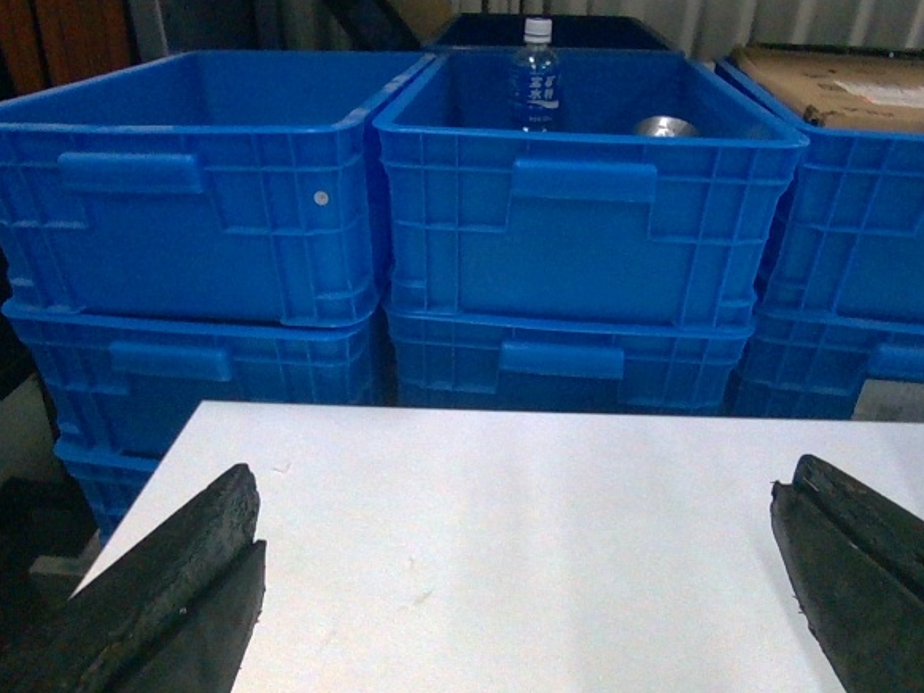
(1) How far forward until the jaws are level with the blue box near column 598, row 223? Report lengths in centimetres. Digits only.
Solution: 38.9
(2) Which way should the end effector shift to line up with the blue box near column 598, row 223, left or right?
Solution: right
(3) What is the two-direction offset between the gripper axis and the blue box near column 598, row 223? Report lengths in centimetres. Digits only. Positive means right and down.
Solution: 9.3, 11.2
